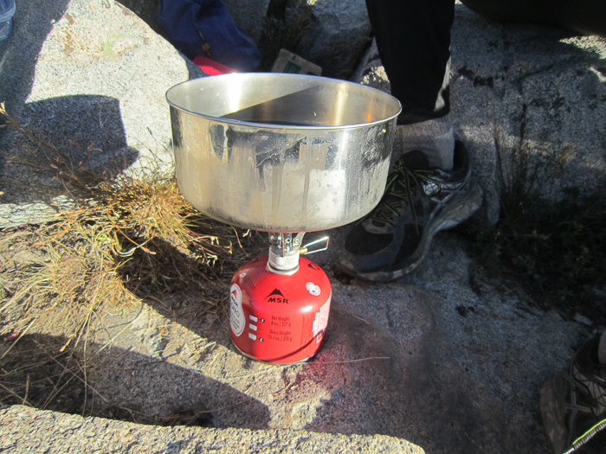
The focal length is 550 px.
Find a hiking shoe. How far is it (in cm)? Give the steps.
Location: (409, 217)
Opposite edges: (349, 274), (468, 158)
Span in pixels = sqrt((468 - 349)^2 + (274 - 158)^2) = 166 px
True span: about 22.2 cm
Distance from the camera = focal length * true span / span in pixels = 550 * 22.2 / 166 = 73.6 cm
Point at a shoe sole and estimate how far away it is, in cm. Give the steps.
Location: (428, 235)
Opposite edges: (360, 278), (481, 195)
Span in pixels = sqrt((481 - 360)^2 + (278 - 195)^2) = 147 px
True span: about 20.0 cm
Distance from the camera = focal length * true span / span in pixels = 550 * 20.0 / 147 = 74.8 cm
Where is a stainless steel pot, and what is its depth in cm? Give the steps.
Location: (282, 149)
Opposite edges: (173, 142), (390, 154)
Span in pixels = sqrt((390 - 173)^2 + (154 - 142)^2) = 217 px
True span: about 18.4 cm
Distance from the camera = focal length * true span / span in pixels = 550 * 18.4 / 217 = 46.6 cm
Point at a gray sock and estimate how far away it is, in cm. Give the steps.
Location: (431, 141)
Opposite edges: (402, 124), (453, 153)
Span in pixels = sqrt((453 - 402)^2 + (153 - 124)^2) = 59 px
True span: about 7.9 cm
Distance from the camera = focal length * true span / span in pixels = 550 * 7.9 / 59 = 73.6 cm
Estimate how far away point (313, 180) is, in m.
0.454
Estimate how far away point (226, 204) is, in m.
0.467
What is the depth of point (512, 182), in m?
0.800
